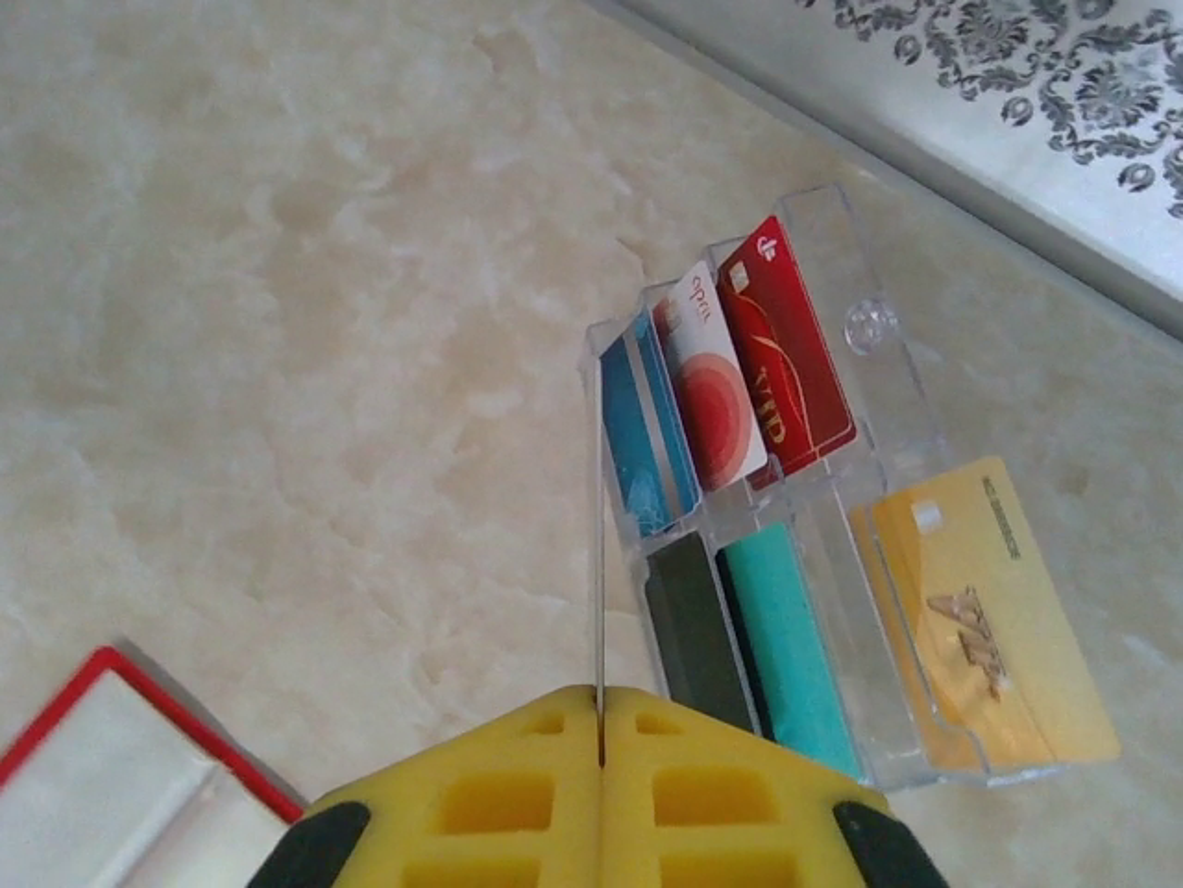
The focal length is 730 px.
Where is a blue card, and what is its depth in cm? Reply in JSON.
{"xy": [642, 424], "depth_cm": 30.2}
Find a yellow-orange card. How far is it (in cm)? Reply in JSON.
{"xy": [1004, 694], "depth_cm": 20.8}
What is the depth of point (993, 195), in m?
0.371
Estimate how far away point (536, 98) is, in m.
0.399
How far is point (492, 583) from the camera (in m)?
0.316
